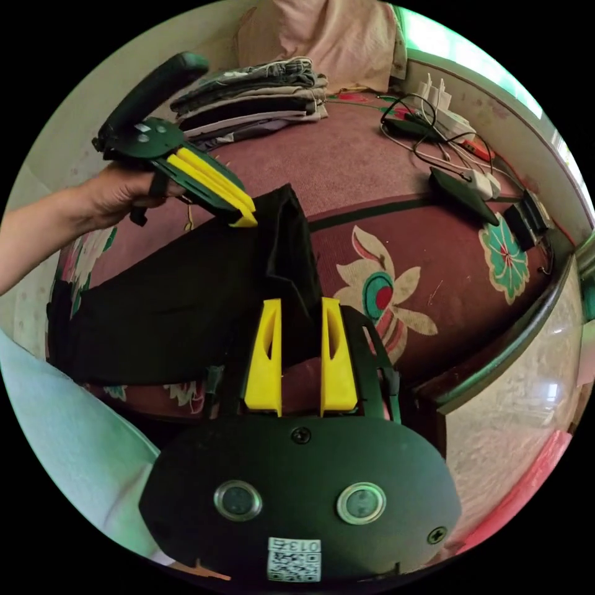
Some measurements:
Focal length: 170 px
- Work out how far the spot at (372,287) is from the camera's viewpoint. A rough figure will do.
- Depth: 23 cm.
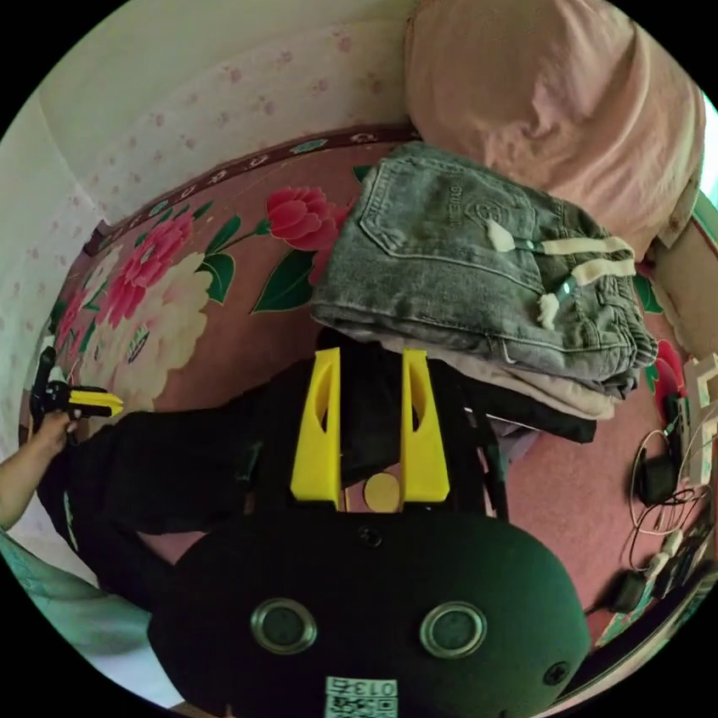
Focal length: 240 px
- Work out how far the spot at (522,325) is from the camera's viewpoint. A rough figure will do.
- Depth: 15 cm.
